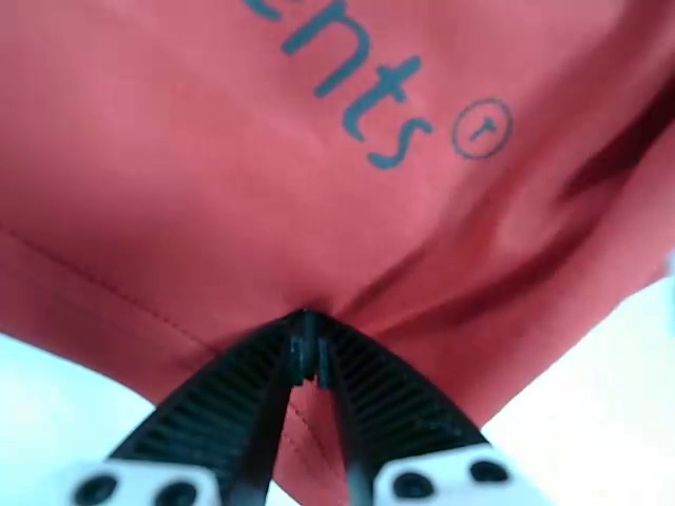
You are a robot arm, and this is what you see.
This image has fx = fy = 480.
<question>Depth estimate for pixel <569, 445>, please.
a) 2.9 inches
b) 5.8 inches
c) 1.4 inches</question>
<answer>b</answer>
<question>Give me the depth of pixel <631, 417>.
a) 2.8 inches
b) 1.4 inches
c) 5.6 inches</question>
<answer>c</answer>
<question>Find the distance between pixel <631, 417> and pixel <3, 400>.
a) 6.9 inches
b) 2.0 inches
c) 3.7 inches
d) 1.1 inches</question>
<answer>a</answer>
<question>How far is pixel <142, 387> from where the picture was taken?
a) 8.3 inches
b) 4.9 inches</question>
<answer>b</answer>
